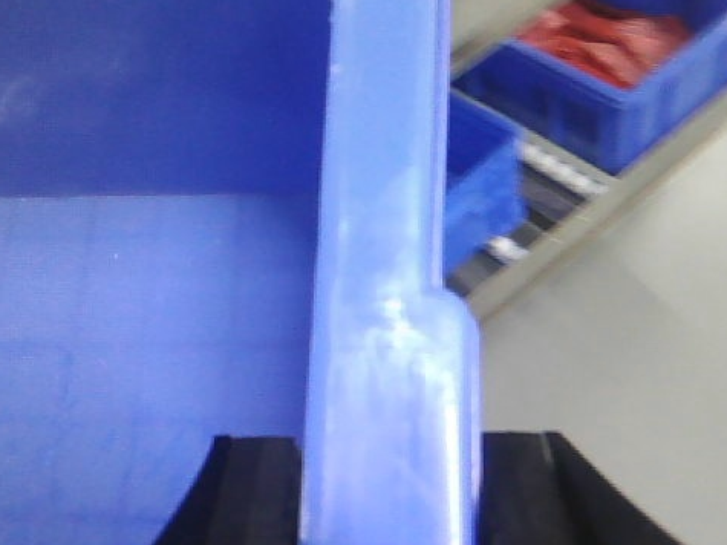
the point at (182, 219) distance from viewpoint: 12.2 in
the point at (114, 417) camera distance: 10.7 in
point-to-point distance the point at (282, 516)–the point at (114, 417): 7.7 in
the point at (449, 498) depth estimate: 3.8 in
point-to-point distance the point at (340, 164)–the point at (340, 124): 0.2 in
